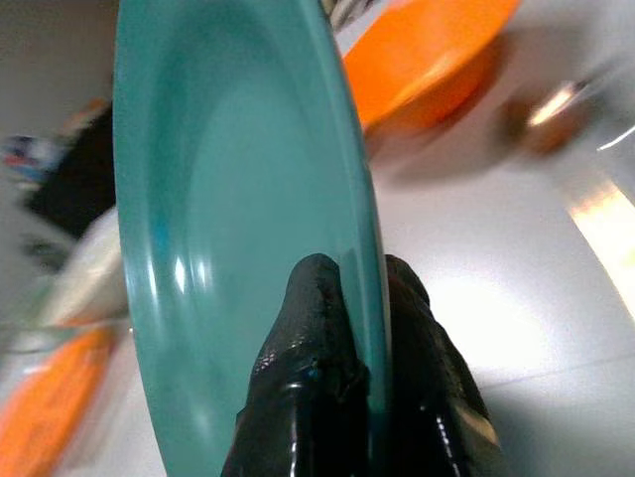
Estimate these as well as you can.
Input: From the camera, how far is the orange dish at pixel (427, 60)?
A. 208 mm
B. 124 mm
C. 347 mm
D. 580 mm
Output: C
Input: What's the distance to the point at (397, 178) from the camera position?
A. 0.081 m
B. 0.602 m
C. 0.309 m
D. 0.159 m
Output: C
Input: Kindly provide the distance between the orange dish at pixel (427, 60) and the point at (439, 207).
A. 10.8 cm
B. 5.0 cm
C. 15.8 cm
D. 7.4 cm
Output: C
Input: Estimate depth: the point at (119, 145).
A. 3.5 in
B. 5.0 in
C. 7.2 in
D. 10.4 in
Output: C
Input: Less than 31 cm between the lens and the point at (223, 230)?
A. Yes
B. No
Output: A
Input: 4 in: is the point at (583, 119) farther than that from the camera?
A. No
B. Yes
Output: B
